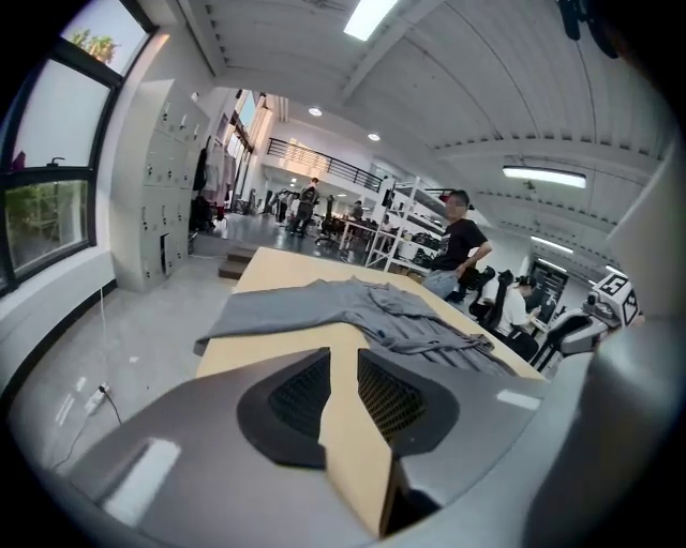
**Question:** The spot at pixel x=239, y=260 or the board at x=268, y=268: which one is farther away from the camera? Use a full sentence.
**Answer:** Comparing the board at x=268, y=268 and the spot at pixel x=239, y=260, the more distant object is the spot at pixel x=239, y=260.

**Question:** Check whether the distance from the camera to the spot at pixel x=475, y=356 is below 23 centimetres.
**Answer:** No

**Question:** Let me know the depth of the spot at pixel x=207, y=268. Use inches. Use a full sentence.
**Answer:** Along the camera's viewing axis, the spot at pixel x=207, y=268 is 70.3 inches out.

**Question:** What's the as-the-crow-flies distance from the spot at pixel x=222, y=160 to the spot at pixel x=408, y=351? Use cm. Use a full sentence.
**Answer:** The Euclidean distance from the spot at pixel x=222, y=160 to the spot at pixel x=408, y=351 measures 329.1 centimetres.

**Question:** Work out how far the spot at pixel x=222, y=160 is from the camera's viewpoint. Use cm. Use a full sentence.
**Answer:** The spot at pixel x=222, y=160 has a depth from the camera of 195.0 centimetres.

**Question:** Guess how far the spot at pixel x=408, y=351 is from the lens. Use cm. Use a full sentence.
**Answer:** The range from the camera to the spot at pixel x=408, y=351 is 33.1 centimetres.

